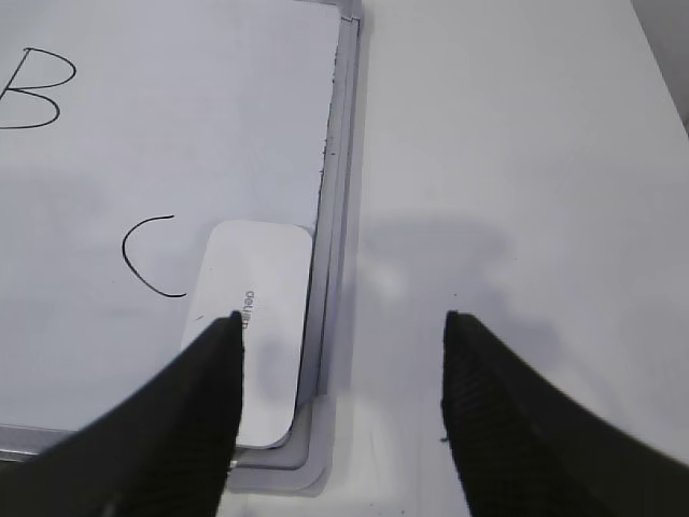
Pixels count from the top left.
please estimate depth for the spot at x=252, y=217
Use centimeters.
35.8cm
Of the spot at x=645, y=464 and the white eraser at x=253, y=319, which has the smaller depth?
the spot at x=645, y=464
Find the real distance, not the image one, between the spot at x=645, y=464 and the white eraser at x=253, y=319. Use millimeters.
233mm
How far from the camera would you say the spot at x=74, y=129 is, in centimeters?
38.7cm
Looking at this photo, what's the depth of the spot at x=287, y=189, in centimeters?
37.5cm
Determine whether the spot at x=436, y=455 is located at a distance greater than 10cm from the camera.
yes
